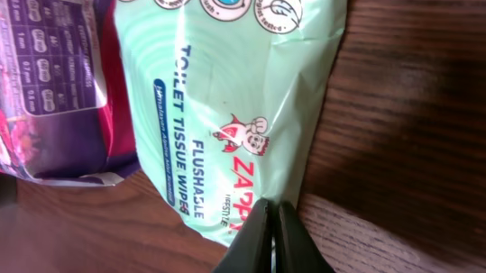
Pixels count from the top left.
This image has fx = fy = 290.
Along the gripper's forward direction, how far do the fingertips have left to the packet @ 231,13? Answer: Approx. 1.7 cm.
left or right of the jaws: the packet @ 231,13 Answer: Left.
